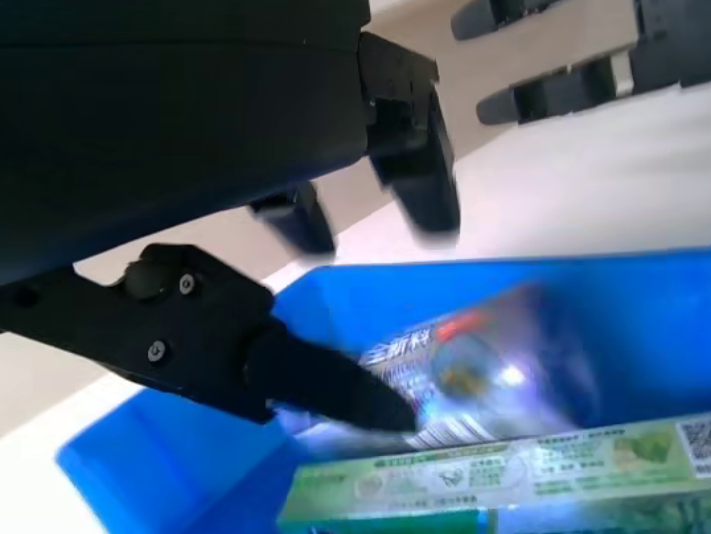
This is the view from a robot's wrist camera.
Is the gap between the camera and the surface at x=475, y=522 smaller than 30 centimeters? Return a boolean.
True
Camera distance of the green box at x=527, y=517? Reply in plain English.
14 centimeters or so.
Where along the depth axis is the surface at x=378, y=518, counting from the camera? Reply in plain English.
Close to 15 centimeters.
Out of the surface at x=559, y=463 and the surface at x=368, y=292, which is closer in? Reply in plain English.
The closer one is the surface at x=559, y=463.
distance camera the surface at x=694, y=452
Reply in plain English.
That's 13 centimeters.
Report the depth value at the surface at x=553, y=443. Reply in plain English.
About 15 centimeters from the camera.
